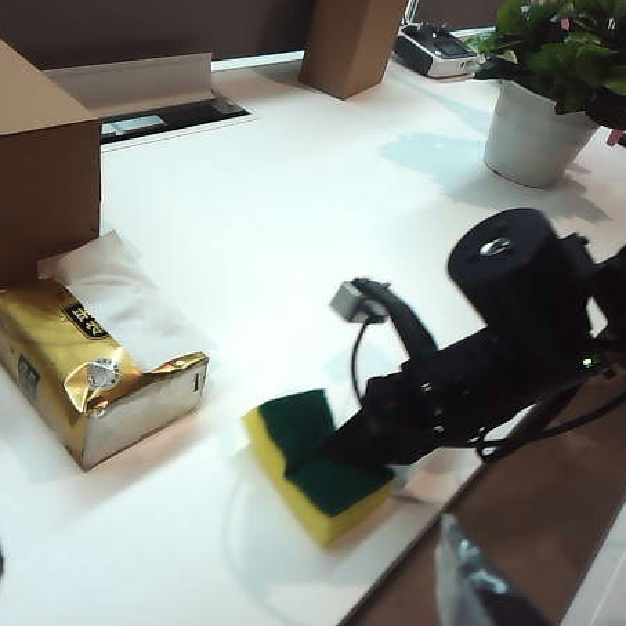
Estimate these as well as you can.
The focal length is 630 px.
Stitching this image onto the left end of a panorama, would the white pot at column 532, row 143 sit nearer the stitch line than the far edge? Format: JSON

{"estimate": "yes"}

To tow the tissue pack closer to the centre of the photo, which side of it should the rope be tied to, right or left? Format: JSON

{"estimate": "right"}

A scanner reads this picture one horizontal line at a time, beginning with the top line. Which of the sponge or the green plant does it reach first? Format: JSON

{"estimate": "the green plant"}

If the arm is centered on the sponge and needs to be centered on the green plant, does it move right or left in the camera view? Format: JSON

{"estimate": "right"}

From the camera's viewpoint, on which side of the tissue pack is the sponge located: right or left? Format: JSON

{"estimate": "right"}

